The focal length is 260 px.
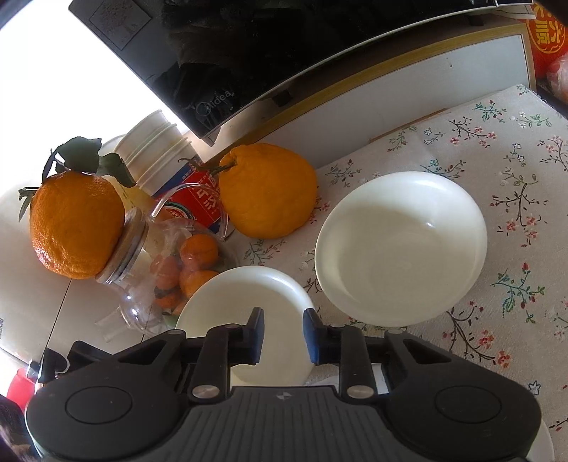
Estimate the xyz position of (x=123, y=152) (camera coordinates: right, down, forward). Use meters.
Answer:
(-0.174, -0.105, 0.231)

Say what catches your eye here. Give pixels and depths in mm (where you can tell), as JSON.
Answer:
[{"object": "desk", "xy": [514, 149]}, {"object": "plate", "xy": [401, 248], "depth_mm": 190}]

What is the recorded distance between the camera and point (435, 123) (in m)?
0.232

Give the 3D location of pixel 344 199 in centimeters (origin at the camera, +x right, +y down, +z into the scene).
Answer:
(4.5, -3.8, 19.3)

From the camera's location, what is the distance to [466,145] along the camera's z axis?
19.9 centimetres

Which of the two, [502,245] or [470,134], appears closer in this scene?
[502,245]

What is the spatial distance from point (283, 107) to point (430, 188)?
203 millimetres

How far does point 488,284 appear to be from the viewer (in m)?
0.135

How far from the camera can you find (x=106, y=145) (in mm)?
267

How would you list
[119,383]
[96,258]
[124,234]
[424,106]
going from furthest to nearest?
[424,106] → [124,234] → [96,258] → [119,383]

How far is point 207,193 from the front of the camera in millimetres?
292

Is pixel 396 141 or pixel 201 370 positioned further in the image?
pixel 396 141

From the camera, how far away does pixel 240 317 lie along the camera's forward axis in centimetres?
18.6

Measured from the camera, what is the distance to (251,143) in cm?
30.4

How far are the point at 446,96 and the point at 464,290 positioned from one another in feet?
0.862

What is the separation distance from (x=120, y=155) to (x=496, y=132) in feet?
1.299

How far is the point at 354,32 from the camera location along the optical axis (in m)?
0.169

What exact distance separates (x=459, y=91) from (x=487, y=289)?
25.3 centimetres
